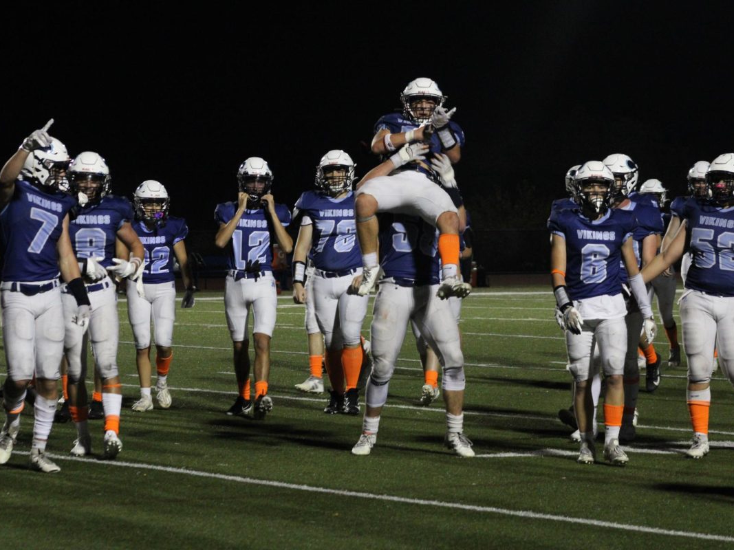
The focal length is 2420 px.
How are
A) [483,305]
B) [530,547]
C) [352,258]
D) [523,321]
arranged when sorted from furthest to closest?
[483,305], [523,321], [352,258], [530,547]

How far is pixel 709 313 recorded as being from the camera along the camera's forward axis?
1427 centimetres

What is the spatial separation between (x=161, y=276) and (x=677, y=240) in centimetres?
533

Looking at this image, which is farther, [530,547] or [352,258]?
[352,258]

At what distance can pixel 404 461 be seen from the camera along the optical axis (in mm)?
13882

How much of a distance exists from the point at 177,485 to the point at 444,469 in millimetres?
1689

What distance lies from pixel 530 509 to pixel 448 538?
47.2 inches

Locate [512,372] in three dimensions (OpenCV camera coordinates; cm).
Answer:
(140, 94, 2329)

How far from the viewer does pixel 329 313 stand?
18.3 metres

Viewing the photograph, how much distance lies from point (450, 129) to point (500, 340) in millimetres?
16027

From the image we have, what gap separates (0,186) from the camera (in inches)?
491

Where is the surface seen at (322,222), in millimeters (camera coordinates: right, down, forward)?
(-342, -403, 18519)

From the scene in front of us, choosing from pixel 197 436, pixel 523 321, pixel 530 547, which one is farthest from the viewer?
pixel 523 321

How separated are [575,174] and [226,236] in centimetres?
400

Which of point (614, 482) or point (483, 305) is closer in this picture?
point (614, 482)

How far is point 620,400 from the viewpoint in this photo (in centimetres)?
1382

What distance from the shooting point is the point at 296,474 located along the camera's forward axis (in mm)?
13058

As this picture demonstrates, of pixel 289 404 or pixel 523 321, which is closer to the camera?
pixel 289 404

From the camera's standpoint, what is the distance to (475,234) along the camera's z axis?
6848 centimetres

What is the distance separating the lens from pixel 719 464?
13837 millimetres

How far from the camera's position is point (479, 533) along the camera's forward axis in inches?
410

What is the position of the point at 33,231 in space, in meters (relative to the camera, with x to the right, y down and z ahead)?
(-1.76, -0.23, 12.77)

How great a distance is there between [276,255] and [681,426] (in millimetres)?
25729
